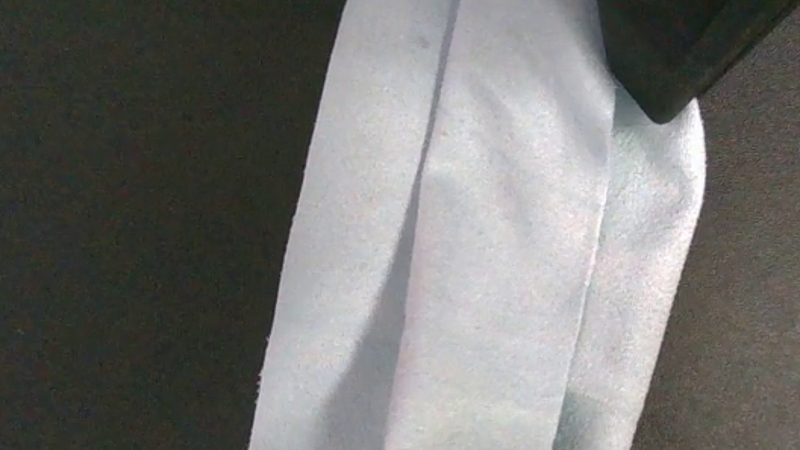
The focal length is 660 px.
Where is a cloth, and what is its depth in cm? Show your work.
Pixel: (493, 228)
Endpoints: (280, 294), (649, 377)
Apparent size = sqrt((649 - 280)**2 + (377 - 294)**2) = 378 px
Real size ~ 5.8 cm
Depth = focal length * real size / apparent size = 660 * 5.8 / 378 = 10.1 cm
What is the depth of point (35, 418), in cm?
10.8
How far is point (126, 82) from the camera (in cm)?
10.5
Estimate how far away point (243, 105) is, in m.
0.104
